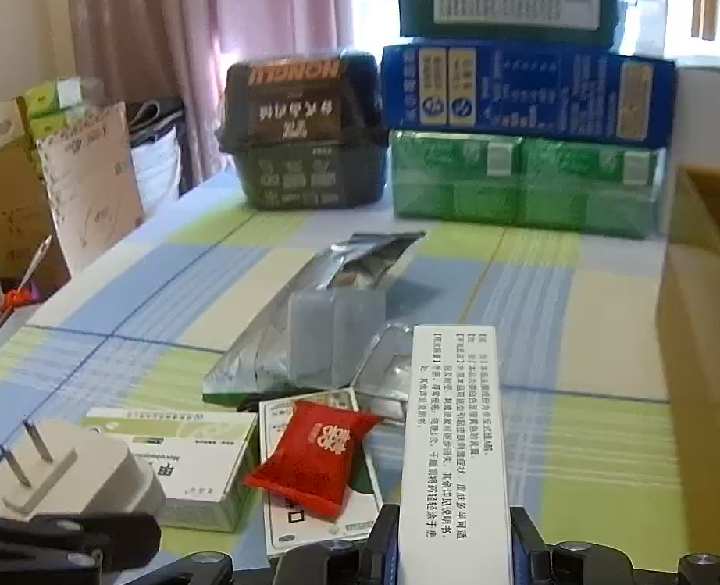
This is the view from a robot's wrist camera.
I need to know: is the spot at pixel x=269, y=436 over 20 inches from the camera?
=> no
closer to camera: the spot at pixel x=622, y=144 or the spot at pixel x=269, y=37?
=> the spot at pixel x=622, y=144
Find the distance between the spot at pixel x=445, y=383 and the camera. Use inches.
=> around 5.7 inches
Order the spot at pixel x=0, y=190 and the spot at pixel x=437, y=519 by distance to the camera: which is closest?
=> the spot at pixel x=437, y=519
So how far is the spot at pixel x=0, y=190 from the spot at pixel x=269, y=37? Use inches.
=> around 33.4 inches
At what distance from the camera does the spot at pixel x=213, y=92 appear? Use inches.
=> around 64.3 inches
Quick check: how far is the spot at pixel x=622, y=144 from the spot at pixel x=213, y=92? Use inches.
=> around 55.1 inches
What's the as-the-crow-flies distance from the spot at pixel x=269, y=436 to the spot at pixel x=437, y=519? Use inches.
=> around 7.8 inches
